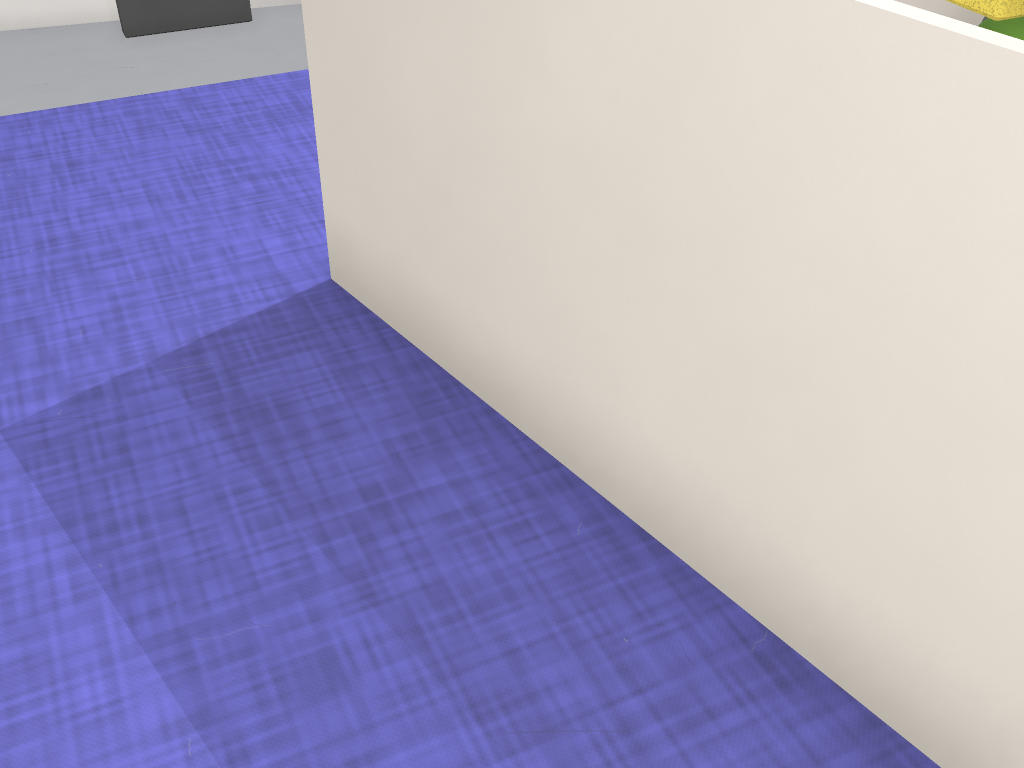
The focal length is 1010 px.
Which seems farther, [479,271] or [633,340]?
[479,271]

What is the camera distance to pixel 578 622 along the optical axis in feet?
0.941

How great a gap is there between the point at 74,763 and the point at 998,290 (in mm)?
236

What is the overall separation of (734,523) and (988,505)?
0.079 metres

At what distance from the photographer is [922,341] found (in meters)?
0.209

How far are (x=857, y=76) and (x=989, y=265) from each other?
1.74 inches

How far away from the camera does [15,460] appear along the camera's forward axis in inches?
13.13

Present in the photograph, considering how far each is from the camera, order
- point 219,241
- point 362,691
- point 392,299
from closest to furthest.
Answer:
point 362,691 → point 392,299 → point 219,241

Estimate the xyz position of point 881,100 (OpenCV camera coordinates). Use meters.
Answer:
(0.071, -0.054, 0.194)

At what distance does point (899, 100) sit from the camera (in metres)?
0.192

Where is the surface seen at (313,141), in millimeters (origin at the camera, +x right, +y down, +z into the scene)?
(-103, -125, 523)

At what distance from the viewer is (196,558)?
11.90 inches

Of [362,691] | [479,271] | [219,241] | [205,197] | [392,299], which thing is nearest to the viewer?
[362,691]

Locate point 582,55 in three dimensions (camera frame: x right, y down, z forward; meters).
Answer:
(0.018, -0.082, 0.254)

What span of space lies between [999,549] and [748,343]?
7.2 centimetres

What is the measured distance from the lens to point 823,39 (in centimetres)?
19.9

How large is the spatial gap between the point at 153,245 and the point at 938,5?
1.597 ft

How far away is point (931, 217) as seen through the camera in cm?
19.6

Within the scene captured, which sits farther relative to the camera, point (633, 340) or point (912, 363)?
point (633, 340)

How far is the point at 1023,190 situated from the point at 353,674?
0.197 m

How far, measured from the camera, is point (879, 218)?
205 mm

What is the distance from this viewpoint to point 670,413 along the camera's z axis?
28.2cm

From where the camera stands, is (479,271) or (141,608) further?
(479,271)
